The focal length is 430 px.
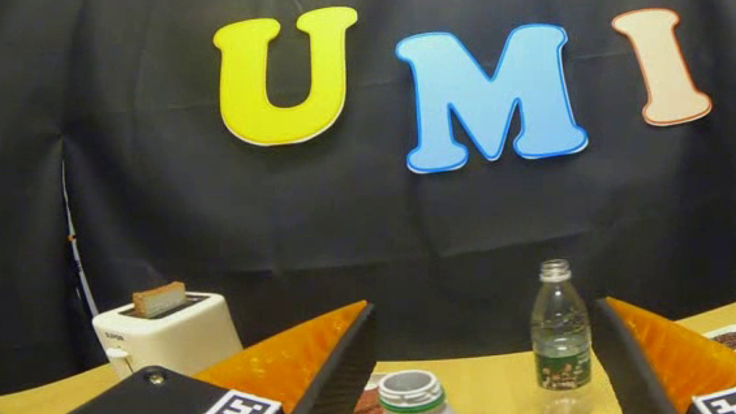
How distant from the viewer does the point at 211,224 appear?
0.820 m

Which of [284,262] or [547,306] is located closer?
[547,306]

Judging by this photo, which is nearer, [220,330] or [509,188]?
[220,330]

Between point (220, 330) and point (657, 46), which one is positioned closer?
point (220, 330)

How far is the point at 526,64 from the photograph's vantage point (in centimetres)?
72.8

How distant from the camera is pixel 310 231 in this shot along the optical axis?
0.793 m

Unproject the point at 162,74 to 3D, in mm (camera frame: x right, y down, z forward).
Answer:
(-482, -301, 840)

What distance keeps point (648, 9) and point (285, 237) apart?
3.006 feet

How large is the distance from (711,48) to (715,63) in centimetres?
4.0

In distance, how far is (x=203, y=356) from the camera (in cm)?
46.6

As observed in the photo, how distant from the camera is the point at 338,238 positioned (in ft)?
2.577

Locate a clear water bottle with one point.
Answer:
(562,341)

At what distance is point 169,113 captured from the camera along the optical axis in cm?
83.5

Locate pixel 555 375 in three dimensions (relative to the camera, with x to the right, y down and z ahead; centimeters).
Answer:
(15.9, 19.0, 34.7)

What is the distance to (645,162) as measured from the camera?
68.1 centimetres

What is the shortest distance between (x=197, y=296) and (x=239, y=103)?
0.449 m

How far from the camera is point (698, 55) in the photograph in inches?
25.17

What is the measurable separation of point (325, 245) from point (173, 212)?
13.15 inches
